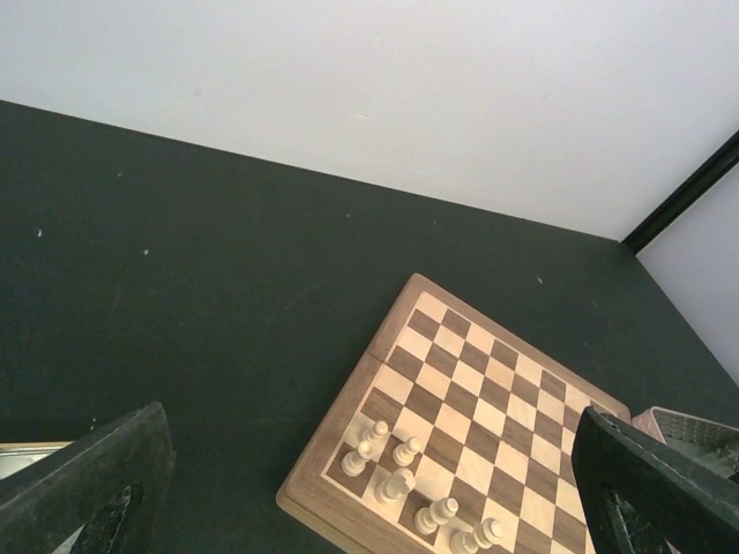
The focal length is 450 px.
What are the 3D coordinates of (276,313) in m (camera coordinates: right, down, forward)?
(-0.089, 0.031, 0.425)

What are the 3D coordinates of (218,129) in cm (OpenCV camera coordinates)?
(-19.8, -19.5, 58.4)

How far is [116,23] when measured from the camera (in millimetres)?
474

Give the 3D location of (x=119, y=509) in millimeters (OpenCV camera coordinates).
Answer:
(-46, 42, 82)

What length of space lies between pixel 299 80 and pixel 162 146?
7.19 inches

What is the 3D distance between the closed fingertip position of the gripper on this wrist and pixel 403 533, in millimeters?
258

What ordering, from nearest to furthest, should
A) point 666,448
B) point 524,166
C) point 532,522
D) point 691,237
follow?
point 666,448
point 532,522
point 524,166
point 691,237

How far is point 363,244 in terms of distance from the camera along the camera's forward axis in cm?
54.6

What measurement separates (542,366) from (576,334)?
0.140 m

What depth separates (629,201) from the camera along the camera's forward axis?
2.762 feet

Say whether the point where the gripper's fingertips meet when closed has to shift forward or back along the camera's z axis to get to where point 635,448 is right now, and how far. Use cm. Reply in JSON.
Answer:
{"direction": "back", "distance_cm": 2.2}

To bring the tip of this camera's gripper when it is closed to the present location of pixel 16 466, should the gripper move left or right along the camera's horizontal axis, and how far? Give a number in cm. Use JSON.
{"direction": "left", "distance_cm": 20.3}

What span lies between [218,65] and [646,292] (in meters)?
0.738

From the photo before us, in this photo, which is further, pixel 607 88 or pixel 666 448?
pixel 607 88

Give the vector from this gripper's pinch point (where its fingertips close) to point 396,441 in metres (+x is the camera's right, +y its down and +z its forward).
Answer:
(0.019, 0.093, 0.260)

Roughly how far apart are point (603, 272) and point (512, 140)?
0.270 meters

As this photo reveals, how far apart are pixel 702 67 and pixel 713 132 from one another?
0.147 meters

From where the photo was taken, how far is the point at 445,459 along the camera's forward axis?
0.362 m

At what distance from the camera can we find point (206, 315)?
1.290 feet

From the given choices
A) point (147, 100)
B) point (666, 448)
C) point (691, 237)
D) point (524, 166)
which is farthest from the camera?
point (691, 237)

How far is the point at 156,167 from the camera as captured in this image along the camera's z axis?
1.635 feet

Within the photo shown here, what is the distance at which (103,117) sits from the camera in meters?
0.543

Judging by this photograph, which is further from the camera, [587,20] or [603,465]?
[587,20]

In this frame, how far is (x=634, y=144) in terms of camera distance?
0.739 metres

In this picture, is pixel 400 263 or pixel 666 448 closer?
pixel 666 448

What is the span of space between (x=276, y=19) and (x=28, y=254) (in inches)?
13.69

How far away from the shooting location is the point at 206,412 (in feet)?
1.105
